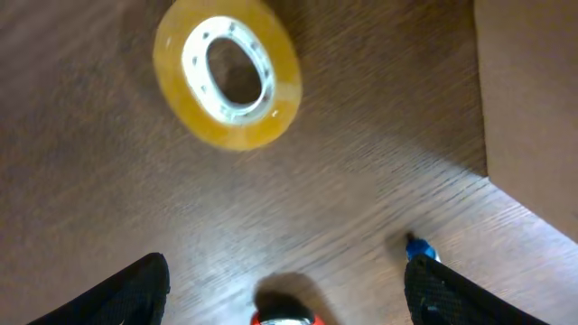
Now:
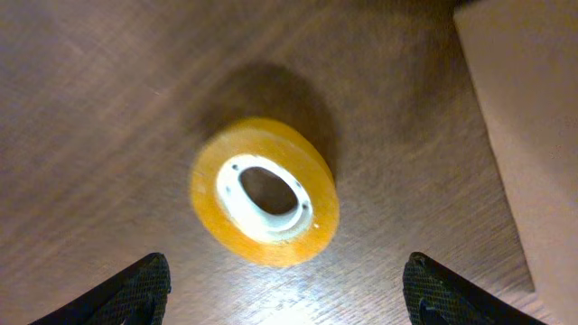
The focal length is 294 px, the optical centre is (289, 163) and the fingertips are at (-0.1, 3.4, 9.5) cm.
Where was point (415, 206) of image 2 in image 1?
[395, 77]
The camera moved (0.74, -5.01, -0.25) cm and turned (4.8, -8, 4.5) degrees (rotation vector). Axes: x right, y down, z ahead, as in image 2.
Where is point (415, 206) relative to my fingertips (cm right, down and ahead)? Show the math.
Match in image 1: (395, 77)
Lens distortion: small
With the camera's turn undone = (395, 77) rotated by (-4.8, 8, -4.5) degrees = (434, 89)
Parallax in y = 89 - 206 = -117 px
Pixels from centre = 89 - 163 = -74 px
Depth = (focal length × move down - pixels from centre × move ahead) / parallax = (294 × (-5.01) - (-74) × (-0.25)) / (-117) = (-1472.94 - 18.5) / (-117) = -1491.44 / (-117) = 12.7 cm
Right of the camera = (x - centre x) × depth / focal length = (415 - 289) × 12.7 / 294 = 5.4 cm
Down from the camera = (y - centre y) × depth / focal length = (206 - 163) × 12.7 / 294 = 1.9 cm
From the fingertips = (right, down, depth) - fingertips = (5.4, 1.9, 12.7) - (-0.1, 3.4, 9.5) = (5.5, -1.5, 3.2) cm
Between the fingers? no
